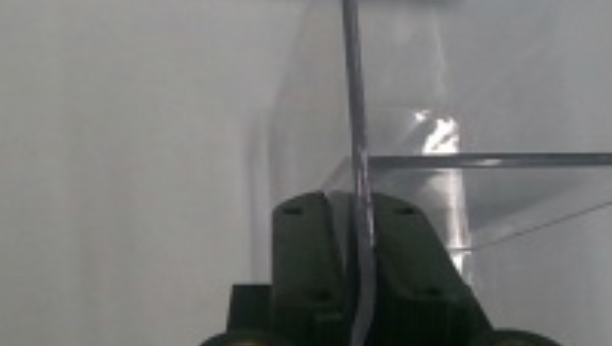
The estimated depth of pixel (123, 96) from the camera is 20 centimeters.
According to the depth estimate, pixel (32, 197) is 18 centimeters from the camera.
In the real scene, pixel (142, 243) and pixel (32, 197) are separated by 3 centimeters, point to point.
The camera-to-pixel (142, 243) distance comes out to 19 centimeters.
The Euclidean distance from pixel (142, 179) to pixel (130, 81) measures 3 centimeters.
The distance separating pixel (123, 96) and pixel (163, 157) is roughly 2 centimeters.
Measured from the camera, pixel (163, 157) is 19 centimeters away.
